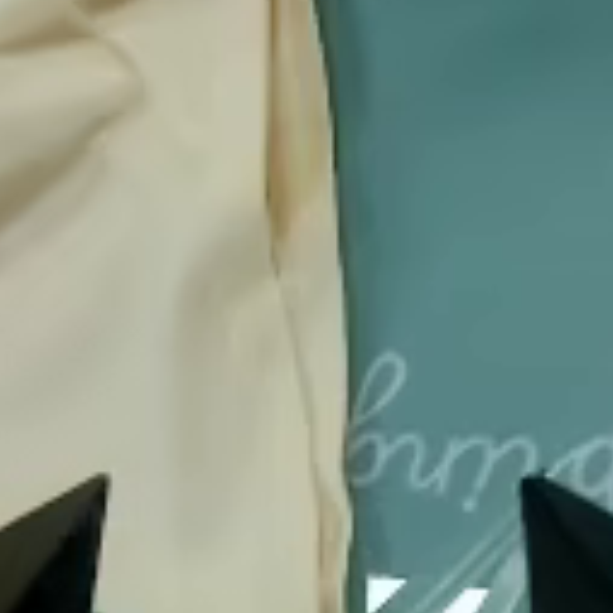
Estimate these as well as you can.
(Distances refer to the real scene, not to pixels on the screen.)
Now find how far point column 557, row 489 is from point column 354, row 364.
10.5 centimeters

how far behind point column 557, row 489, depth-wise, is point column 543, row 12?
3.9 centimeters

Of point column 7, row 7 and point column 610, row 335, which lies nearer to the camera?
point column 610, row 335

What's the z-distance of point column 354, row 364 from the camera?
28.8 centimeters

